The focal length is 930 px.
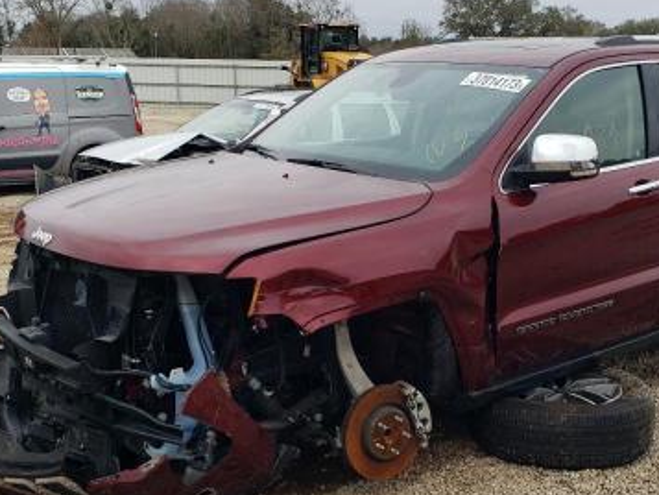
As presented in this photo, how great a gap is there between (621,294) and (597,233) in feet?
1.25

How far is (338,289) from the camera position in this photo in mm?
3370

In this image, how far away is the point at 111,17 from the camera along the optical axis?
63.4 metres

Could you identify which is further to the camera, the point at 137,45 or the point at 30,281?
the point at 137,45

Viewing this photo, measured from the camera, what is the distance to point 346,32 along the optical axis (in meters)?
27.6

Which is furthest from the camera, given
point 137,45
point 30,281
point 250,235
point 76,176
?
point 137,45

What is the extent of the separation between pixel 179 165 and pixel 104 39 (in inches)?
2361

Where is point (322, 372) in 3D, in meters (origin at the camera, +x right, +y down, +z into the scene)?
(-0.03, 0.49, 3.65)

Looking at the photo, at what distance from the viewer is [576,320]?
419cm

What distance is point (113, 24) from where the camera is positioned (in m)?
62.8

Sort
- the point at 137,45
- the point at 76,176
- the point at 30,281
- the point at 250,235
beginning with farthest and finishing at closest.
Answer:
the point at 137,45 > the point at 76,176 > the point at 30,281 > the point at 250,235

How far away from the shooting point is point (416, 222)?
11.9 ft

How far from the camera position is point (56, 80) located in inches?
535

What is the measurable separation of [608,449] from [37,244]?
8.52 feet

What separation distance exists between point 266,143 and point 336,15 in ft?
184

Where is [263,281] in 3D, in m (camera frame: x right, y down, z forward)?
(-0.23, 0.12, 3.22)

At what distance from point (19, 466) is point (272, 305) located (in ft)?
3.63

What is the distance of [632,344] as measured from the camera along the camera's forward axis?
4547mm

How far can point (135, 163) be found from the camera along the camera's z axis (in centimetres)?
883

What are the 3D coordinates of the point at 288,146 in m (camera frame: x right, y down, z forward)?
(-0.19, -0.49, 4.58)

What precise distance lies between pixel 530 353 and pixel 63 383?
196 cm

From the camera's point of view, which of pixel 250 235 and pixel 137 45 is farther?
pixel 137 45
